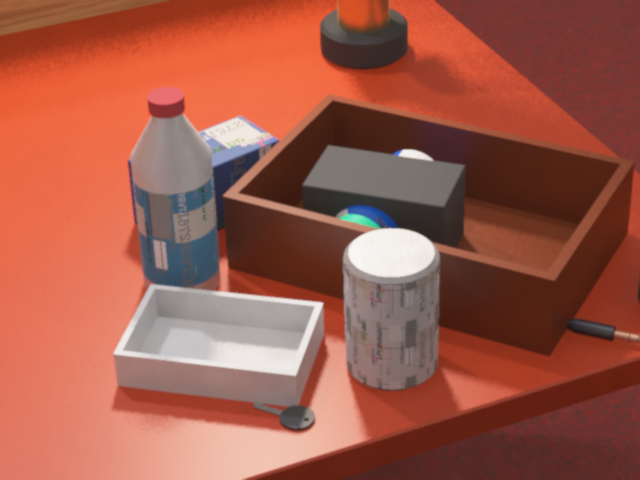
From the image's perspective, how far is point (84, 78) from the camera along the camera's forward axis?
5.697ft

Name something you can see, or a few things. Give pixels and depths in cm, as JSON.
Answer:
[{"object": "can", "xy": [391, 309], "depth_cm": 123.3}, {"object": "tray", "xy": [220, 345], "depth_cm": 133.3}]

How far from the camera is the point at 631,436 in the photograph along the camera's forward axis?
7.787ft

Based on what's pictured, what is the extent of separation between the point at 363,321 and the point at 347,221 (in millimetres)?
129

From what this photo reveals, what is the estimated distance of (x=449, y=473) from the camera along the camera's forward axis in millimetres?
2318

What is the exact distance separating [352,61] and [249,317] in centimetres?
46.8

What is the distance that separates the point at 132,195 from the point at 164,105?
18.9cm

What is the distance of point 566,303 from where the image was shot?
1321 millimetres

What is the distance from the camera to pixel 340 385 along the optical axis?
1.290 meters

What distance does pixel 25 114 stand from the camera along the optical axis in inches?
65.91

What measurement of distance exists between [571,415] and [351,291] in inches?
48.93

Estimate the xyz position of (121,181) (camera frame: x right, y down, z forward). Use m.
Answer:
(-0.190, -0.056, 1.558)

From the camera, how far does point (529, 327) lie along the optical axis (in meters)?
1.307

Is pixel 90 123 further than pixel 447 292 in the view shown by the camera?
Yes

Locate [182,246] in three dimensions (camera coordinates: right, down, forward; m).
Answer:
(-0.115, 0.005, 1.359)

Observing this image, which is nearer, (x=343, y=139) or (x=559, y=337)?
(x=559, y=337)

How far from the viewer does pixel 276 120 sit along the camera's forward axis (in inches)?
64.91

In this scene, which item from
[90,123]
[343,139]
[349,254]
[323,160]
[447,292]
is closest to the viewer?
[349,254]
